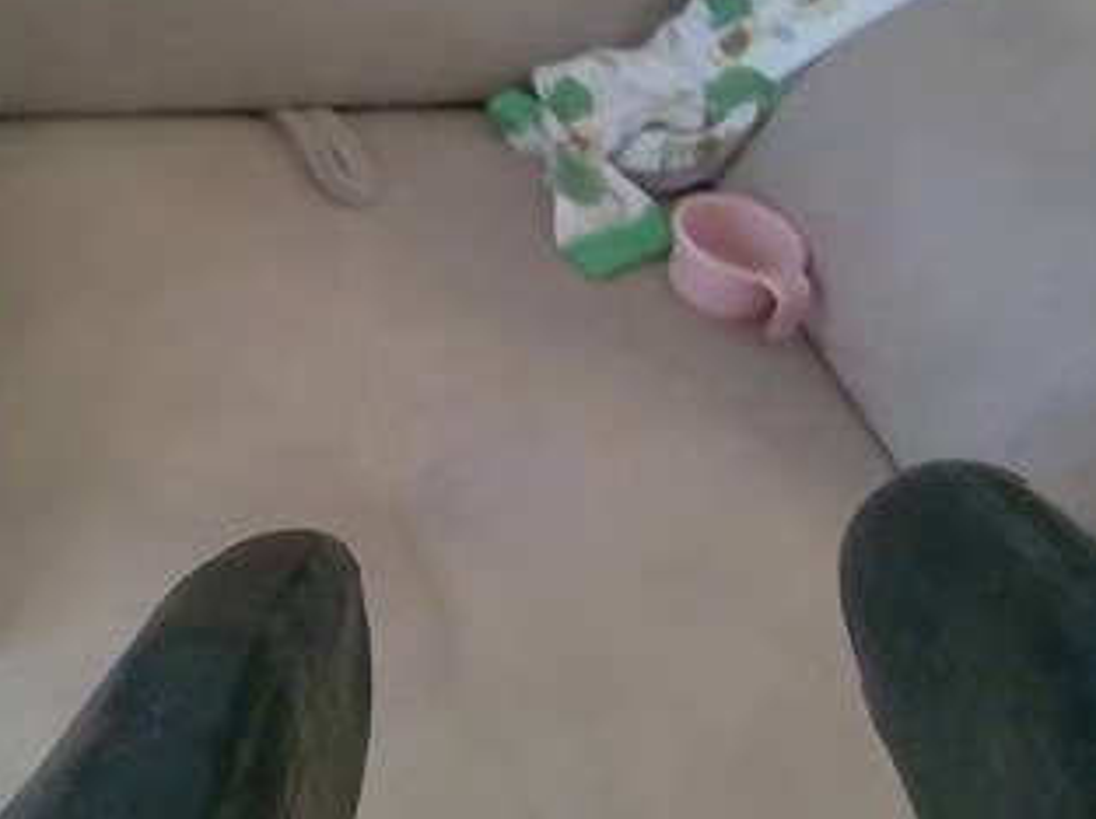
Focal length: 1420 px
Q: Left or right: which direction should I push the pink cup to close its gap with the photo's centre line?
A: left
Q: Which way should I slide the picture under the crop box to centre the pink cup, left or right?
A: left
